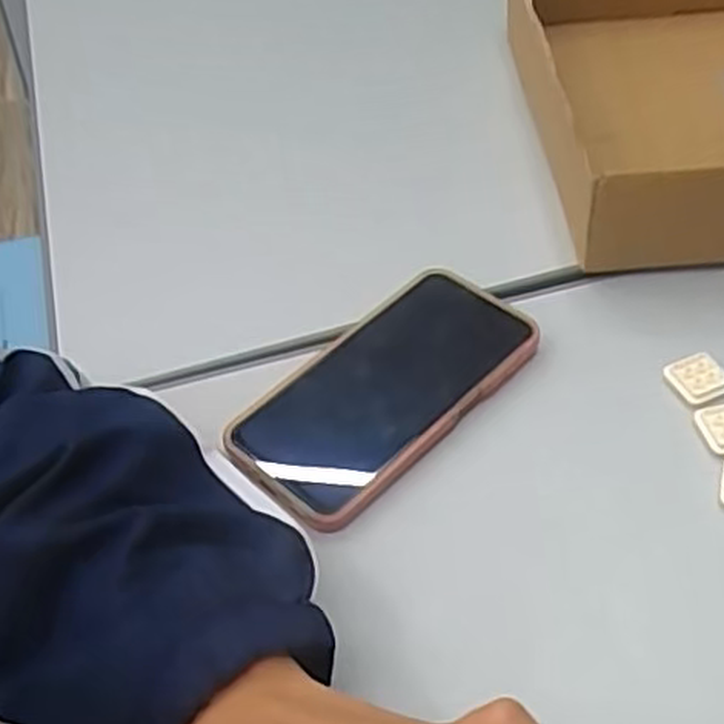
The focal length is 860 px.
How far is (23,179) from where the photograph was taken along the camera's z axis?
1.846 metres

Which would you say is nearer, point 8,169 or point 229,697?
point 229,697

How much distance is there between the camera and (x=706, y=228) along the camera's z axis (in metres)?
0.473

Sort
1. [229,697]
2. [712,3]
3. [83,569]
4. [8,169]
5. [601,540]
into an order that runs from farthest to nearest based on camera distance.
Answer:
[8,169] → [712,3] → [601,540] → [83,569] → [229,697]

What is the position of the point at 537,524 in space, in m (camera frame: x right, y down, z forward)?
(0.083, 0.077, 0.399)

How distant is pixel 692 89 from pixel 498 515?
1.246 ft

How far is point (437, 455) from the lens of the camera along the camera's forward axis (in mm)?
436

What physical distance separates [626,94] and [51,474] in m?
0.481

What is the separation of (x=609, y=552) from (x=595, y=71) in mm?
388

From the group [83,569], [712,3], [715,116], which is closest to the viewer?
[83,569]

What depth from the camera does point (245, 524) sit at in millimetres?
349

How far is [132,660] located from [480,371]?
0.784ft

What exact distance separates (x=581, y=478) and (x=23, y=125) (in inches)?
70.15

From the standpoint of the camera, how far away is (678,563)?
1.251 ft

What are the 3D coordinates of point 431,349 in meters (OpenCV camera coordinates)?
(0.038, -0.006, 0.464)

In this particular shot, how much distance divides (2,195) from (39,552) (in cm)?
166.6

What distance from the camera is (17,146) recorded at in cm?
187.0

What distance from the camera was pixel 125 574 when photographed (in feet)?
1.008

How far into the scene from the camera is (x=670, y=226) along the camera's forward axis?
0.474 metres

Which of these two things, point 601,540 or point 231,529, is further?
point 601,540

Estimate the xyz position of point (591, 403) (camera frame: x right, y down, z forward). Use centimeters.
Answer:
(12.0, 2.2, 44.7)

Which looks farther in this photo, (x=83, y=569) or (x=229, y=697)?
(x=83, y=569)

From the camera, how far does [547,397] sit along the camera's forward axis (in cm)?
45.3
